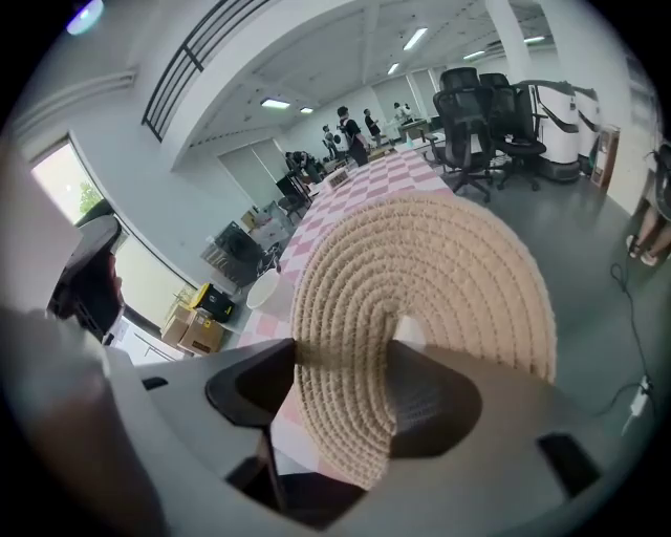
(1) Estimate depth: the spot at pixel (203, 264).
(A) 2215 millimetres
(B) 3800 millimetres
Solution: (A)
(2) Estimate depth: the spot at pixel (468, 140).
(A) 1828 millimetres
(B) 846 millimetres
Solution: (B)
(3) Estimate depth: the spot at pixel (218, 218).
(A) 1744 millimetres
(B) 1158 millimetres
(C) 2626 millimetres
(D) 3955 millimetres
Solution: (C)
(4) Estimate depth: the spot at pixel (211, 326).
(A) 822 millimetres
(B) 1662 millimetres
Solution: (B)
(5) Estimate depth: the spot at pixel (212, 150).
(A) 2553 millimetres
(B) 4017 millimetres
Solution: (A)
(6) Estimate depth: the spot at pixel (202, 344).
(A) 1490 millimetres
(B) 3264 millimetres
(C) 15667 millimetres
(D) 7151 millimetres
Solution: (A)
